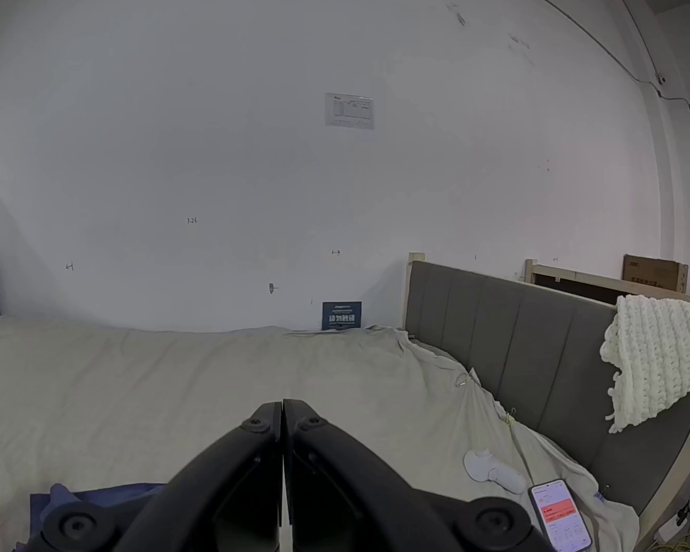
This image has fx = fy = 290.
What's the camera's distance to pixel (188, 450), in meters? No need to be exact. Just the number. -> 0.43
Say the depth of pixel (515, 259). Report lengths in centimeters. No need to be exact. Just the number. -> 152
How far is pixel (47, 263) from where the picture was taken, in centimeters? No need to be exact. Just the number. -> 90
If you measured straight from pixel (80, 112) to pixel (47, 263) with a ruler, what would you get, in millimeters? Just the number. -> 770
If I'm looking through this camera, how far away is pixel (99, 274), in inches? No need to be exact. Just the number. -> 39
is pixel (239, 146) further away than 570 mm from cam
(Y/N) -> Y
